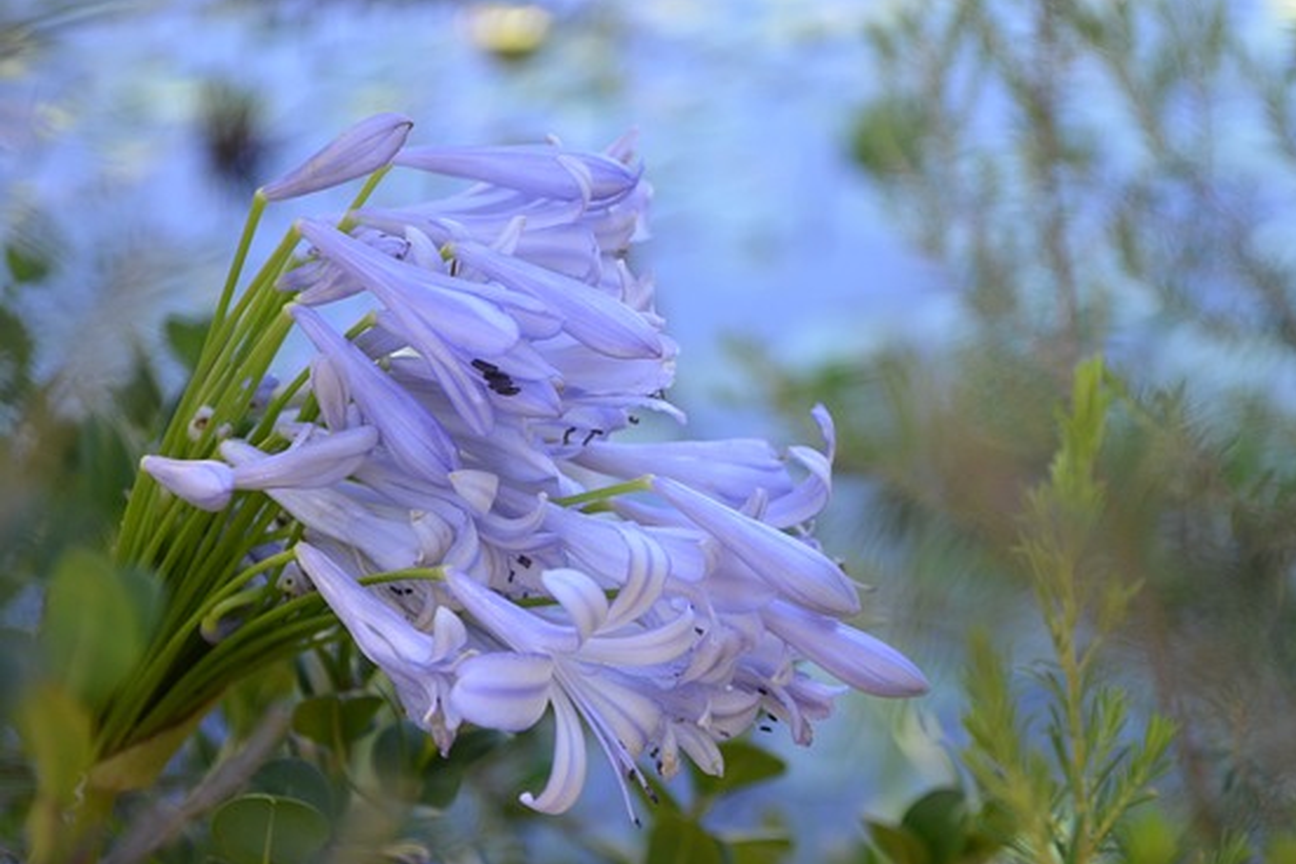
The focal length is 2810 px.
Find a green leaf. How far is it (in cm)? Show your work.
Position in the image: (97, 623)
Endpoints: (90, 705), (102, 555)
Span in the image = √((102 − 90)² + (705 − 555)²) = 150 px
Actual span ≈ 2.7 cm
Depth = focal length × actual span / span in the image = 2810 × 2.7 / 150 = 50.6 cm
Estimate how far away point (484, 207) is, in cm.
67.0
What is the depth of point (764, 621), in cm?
63.3
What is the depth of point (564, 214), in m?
0.657
